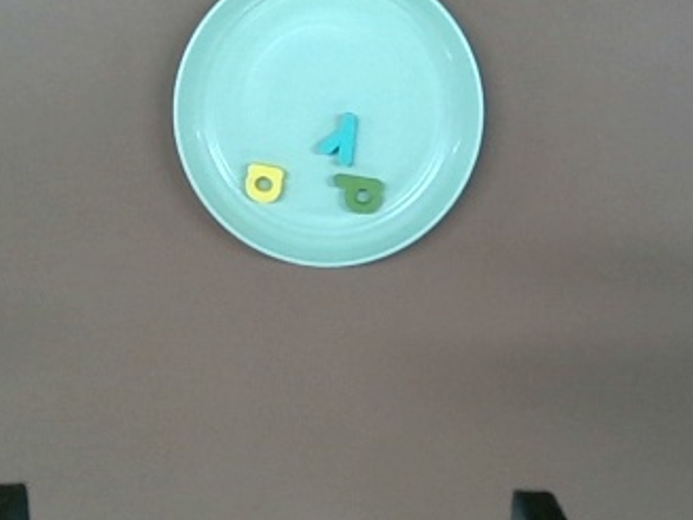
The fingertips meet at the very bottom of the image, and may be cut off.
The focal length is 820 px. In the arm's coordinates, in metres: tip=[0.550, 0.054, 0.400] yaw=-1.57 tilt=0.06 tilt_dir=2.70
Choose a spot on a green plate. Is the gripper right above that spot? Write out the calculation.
Green plate: at (327, 15)
Going straight down, the gripper lands at: (325, 197)
Gap right in the image ≈ 0.003 m
Gap up in the image ≈ 0.119 m
Image right, in the arm's axes = (cos(yaw), sin(yaw)) = (cos(-1.57), sin(-1.57)) = (0.001, -1.000)
Image up, in the arm's axes = (-sin(yaw), cos(yaw)) = (1.000, 0.001)
Move = gap right * image right + gap up * image up = 0.003 * (0.001, -1.000) + 0.119 * (1.000, 0.001) = (0.119, -0.003) m
Target = tip + move = (0.550, 0.054) + (0.119, -0.003) = (0.669, 0.051) m
Length of the move = sqrt(0.119^2 + (-0.003)^2) = 0.119 m
Lined up (within 0.02 m)? 0.119 >= 0.02, so no
